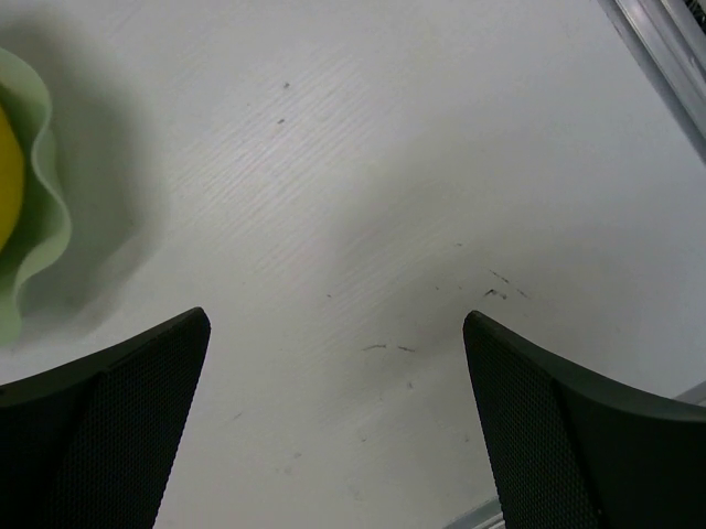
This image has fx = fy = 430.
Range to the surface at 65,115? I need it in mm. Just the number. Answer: 284
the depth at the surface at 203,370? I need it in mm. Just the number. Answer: 308
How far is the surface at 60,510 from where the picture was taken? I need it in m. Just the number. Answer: 0.078
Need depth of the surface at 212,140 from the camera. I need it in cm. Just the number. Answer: 27.8
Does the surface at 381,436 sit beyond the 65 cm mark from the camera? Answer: Nope.
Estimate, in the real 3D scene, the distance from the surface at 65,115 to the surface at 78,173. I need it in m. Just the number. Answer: 0.038
